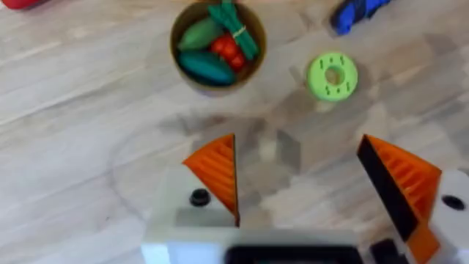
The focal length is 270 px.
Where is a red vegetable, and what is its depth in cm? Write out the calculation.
Position in the image: (225, 48)
Opposite edges: (216, 39), (245, 63)
Size in pixels = sqrt((245 - 216)**2 + (63 - 39)**2) = 38 px
True size ~ 5.8 cm
Depth = focal length * true size / size in pixels = 270 * 5.8 / 38 = 41.2 cm
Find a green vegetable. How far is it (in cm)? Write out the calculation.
Position in the image: (204, 31)
Opposite edges: (181, 50), (215, 23)
Size in pixels = sqrt((215 - 181)**2 + (50 - 23)**2) = 43 px
True size ~ 6.7 cm
Depth = focal length * true size / size in pixels = 270 * 6.7 / 43 = 42.1 cm
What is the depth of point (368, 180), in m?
0.489
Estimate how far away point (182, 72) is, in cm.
37.3
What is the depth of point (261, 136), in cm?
47.5
